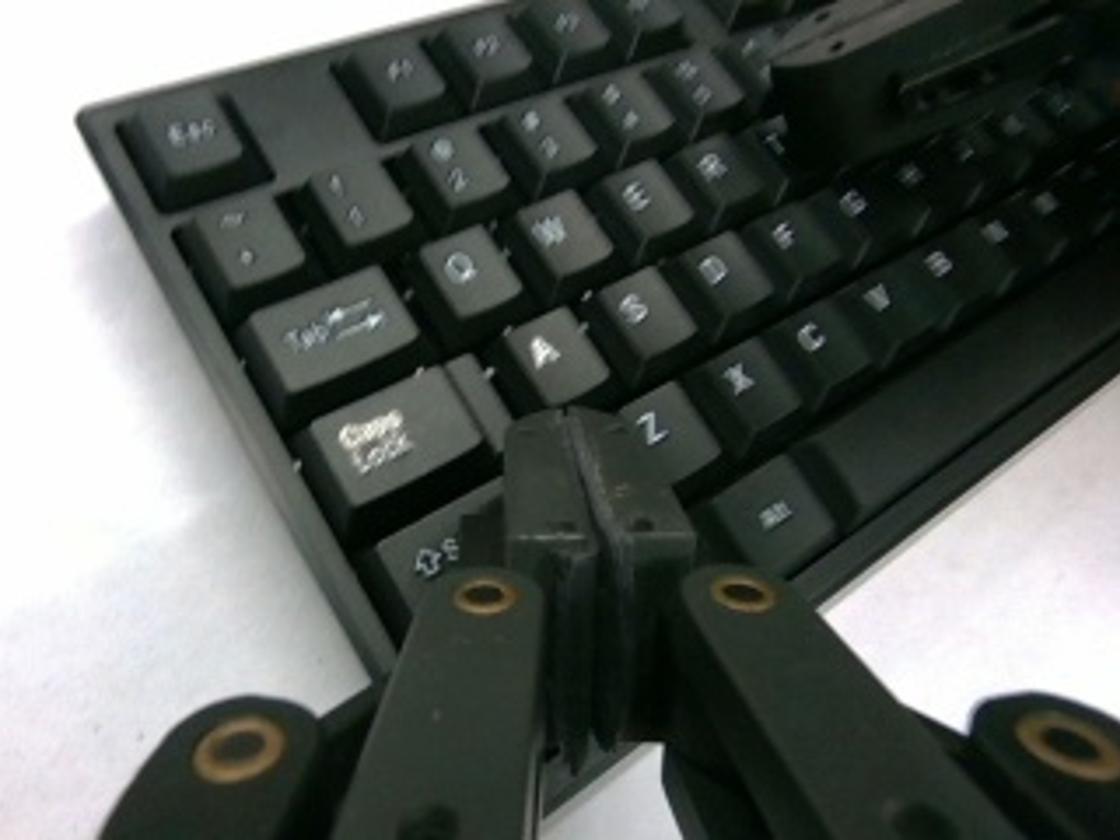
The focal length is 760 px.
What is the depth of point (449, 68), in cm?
14.1
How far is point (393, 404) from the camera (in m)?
0.11
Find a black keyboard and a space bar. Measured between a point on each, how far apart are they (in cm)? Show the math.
Black keyboard: pixel (484, 215), depth: about 13.0 cm
Space bar: pixel (876, 449), depth: about 13.0 cm
Gap in the image plane: about 7.8 cm
Depth gap = 13.0 - 13.0 = 0.0 cm
Total distance = sqrt(gap in the image plane^2 + depth gap^2) = sqrt(7.8^2 + 0.0^2) = 7.8 cm
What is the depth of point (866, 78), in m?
0.13
